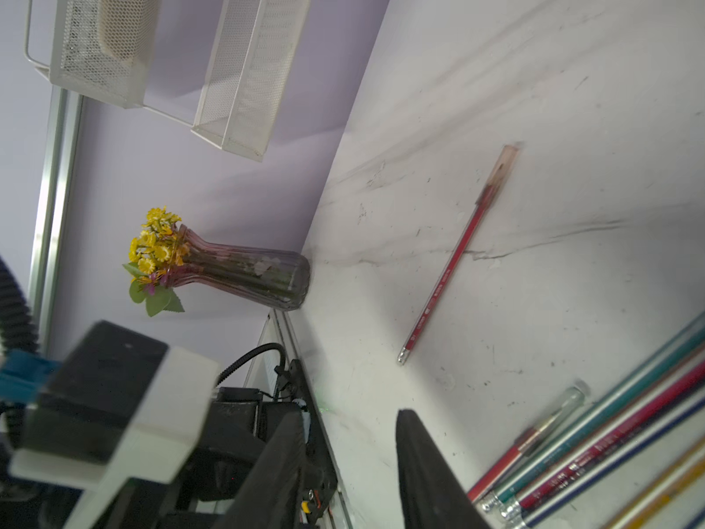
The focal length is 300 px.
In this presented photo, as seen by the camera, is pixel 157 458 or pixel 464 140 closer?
pixel 157 458

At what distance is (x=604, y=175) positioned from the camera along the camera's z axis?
0.586 feet

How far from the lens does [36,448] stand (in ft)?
0.29

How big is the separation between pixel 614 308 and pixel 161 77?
58.8 cm

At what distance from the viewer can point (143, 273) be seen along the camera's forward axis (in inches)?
16.76

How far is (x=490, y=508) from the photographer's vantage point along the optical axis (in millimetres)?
195

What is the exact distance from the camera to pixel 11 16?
36.3 cm

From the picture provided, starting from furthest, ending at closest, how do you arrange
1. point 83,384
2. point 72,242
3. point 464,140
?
point 72,242 → point 464,140 → point 83,384

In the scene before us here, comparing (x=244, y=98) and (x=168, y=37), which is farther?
(x=168, y=37)

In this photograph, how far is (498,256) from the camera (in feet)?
0.74

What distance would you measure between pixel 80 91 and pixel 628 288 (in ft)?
1.67

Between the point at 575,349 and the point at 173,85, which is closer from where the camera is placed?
the point at 575,349

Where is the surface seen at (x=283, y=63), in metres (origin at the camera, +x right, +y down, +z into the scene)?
(-0.095, -0.254, 0.394)

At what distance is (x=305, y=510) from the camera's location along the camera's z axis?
14.53 inches

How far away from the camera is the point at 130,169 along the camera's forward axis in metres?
0.48

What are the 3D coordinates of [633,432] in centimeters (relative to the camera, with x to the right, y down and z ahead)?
(13.4, 7.4, 14.6)

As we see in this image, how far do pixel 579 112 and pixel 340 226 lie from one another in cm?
32.4

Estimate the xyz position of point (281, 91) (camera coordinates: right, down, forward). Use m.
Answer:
(-0.101, -0.229, 0.412)

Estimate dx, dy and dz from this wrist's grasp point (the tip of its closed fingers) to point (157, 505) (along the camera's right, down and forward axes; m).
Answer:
(-0.085, 0.050, 0.035)

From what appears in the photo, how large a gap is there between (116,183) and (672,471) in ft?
2.17

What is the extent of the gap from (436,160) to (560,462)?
0.814ft

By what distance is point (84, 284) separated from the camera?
20.18 inches

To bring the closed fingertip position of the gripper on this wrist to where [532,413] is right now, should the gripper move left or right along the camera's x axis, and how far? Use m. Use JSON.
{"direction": "right", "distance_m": 0.111}

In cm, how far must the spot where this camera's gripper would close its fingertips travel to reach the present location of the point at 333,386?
30.8

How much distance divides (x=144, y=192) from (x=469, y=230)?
0.52 metres

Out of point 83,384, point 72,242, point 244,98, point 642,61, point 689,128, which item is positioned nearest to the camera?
point 83,384

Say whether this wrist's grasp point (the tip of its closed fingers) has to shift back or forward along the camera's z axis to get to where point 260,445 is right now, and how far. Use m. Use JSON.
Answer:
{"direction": "forward", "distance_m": 0.075}
